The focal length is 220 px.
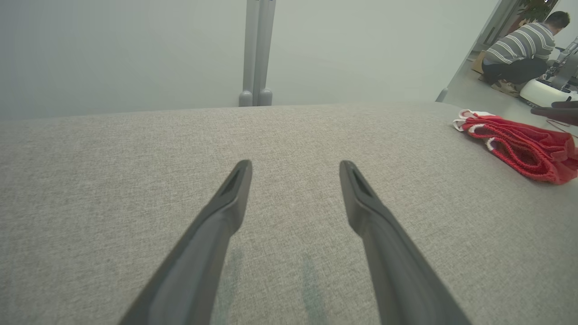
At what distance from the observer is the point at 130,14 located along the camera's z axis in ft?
1.23

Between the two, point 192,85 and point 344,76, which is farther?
point 344,76

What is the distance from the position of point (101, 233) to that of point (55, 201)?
0.05 meters

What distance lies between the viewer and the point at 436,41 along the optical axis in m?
0.78

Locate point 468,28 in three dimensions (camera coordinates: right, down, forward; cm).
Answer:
(68.8, -48.8, 80.3)

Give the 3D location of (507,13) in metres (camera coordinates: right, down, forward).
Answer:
(3.137, -2.045, 2.922)

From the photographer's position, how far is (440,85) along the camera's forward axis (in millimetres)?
954

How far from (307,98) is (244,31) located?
0.28 m

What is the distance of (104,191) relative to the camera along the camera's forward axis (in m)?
0.15

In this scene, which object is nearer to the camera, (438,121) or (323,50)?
(438,121)

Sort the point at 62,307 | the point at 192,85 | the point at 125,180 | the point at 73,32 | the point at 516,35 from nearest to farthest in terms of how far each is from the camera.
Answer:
the point at 62,307 → the point at 125,180 → the point at 73,32 → the point at 192,85 → the point at 516,35

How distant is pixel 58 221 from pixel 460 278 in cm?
27.6

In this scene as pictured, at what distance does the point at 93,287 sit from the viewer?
10.8 cm

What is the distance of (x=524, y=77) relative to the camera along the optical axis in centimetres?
192.9

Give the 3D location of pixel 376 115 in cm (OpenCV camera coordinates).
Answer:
(14.1, -6.4, 35.0)

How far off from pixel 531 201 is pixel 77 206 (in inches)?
17.54

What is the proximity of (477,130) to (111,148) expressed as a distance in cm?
48.3

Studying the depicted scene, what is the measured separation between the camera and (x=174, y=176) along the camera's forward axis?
0.17 m

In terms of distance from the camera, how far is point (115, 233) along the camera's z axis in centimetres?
13.2

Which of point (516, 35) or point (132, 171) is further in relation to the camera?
point (516, 35)

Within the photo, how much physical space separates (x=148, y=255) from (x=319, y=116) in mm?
247

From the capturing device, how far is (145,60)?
428 mm

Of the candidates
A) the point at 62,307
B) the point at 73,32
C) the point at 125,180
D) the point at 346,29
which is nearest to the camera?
the point at 62,307
